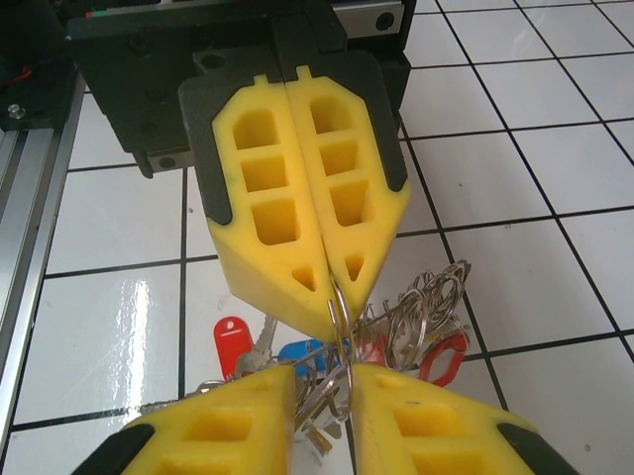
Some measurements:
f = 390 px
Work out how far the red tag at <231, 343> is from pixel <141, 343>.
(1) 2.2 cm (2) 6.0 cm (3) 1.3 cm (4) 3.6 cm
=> 2
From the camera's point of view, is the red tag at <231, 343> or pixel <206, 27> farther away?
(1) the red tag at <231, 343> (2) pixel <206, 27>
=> 1
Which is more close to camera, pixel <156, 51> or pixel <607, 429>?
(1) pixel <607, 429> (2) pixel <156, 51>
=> 2
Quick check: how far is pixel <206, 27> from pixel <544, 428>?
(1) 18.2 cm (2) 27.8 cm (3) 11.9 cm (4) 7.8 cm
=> 2
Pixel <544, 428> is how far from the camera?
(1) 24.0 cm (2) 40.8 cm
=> 1
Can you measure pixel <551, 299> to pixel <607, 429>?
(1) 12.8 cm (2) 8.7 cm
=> 2
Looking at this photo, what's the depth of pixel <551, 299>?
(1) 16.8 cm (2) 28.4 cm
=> 2
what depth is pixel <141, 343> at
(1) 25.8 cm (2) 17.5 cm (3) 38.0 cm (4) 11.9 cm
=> 1
